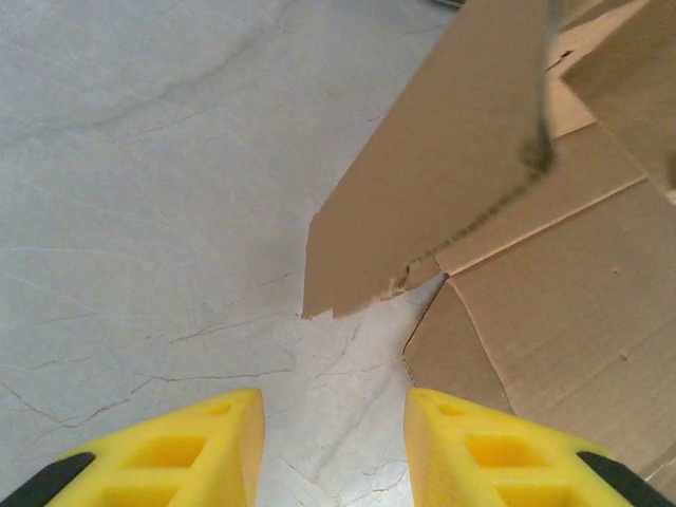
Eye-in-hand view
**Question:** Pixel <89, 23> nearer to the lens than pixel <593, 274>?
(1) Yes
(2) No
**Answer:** (1) Yes

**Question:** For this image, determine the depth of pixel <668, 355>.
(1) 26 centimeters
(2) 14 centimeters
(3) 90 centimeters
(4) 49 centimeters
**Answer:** (1) 26 centimeters

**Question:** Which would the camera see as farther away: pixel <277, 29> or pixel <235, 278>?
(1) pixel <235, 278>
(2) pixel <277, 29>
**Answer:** (2) pixel <277, 29>

